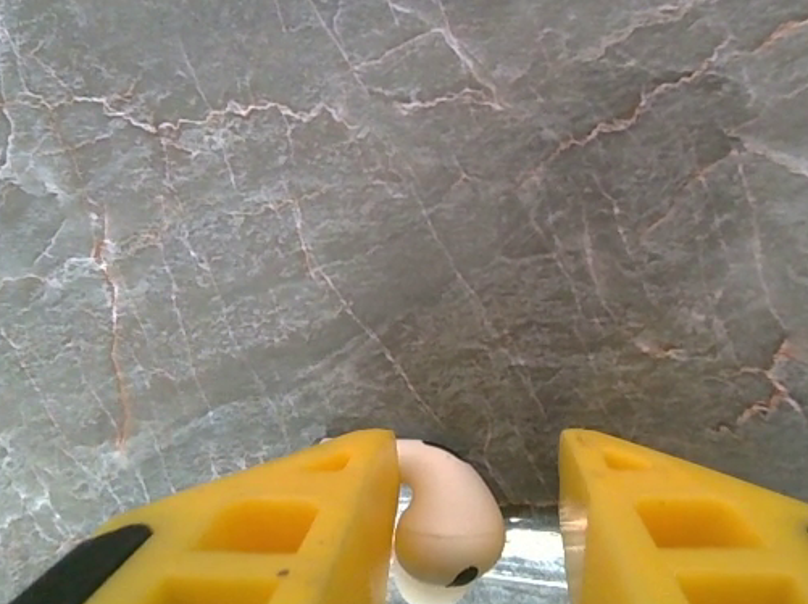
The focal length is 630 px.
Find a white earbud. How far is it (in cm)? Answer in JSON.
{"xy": [449, 535], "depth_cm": 8.3}
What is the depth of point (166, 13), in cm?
10.0
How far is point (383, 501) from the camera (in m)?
0.081
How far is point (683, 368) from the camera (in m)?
0.088
